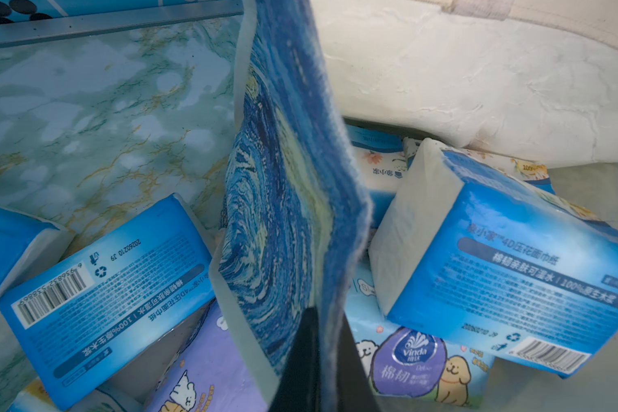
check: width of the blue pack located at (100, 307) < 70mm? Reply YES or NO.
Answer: NO
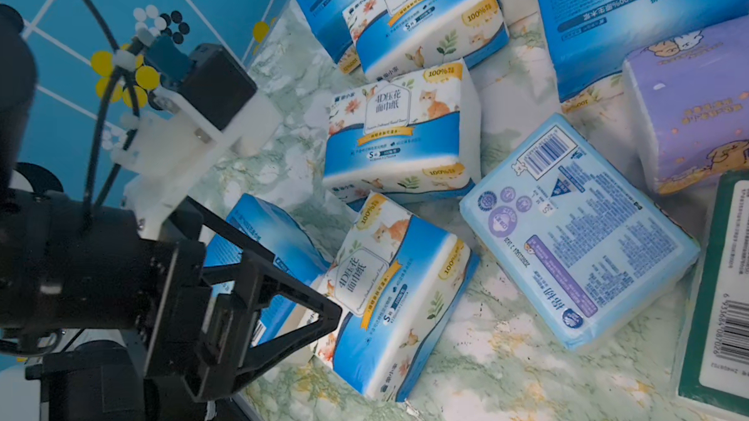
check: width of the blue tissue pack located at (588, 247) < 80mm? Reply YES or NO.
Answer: NO
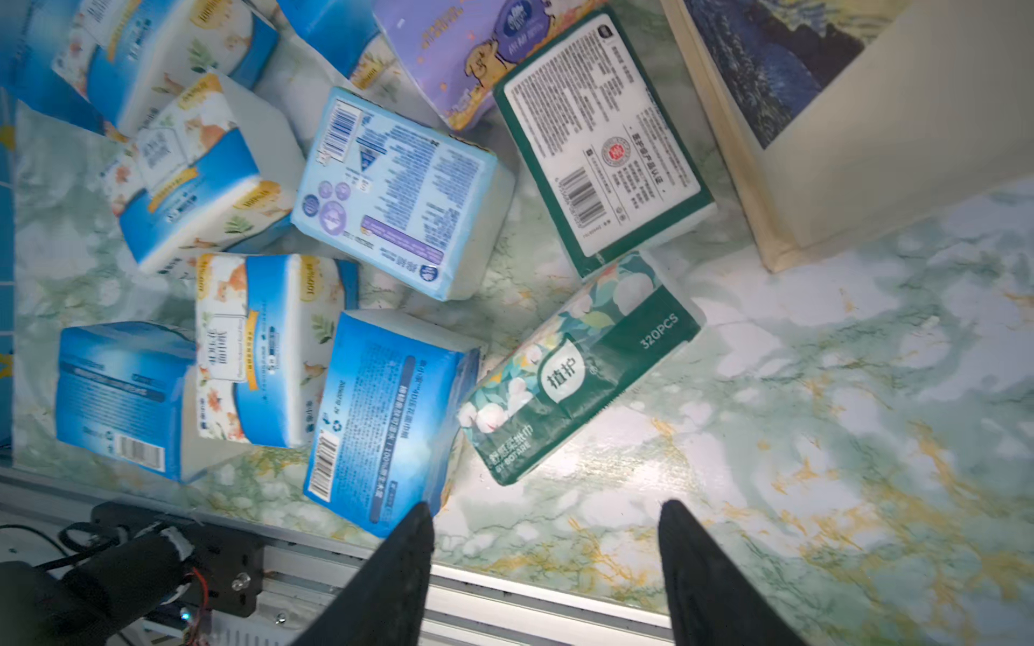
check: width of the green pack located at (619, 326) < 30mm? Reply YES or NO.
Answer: NO
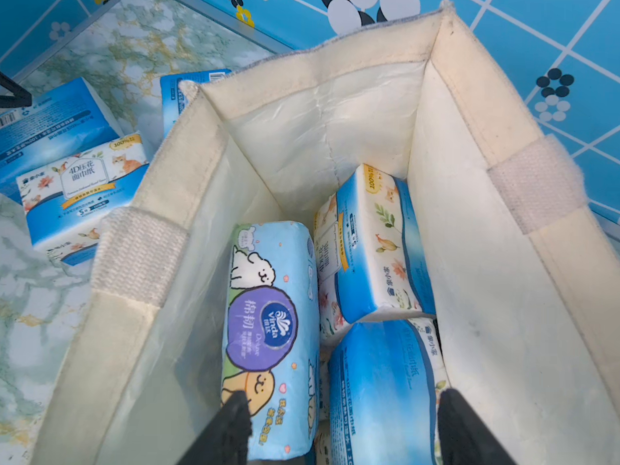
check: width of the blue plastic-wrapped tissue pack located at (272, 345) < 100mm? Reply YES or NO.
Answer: YES
